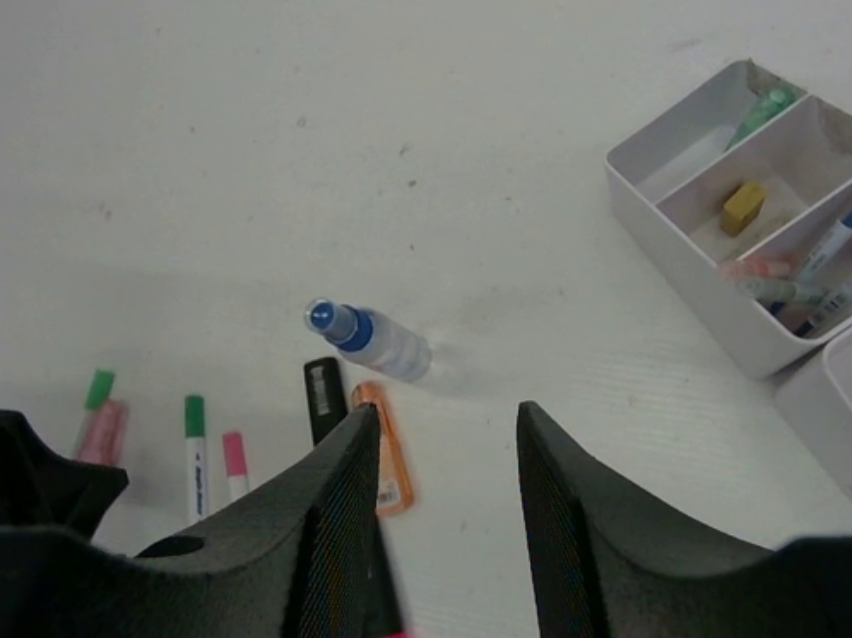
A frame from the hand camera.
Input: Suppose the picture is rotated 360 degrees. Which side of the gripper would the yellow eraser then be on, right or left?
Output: right
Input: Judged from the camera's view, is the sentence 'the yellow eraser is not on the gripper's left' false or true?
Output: true
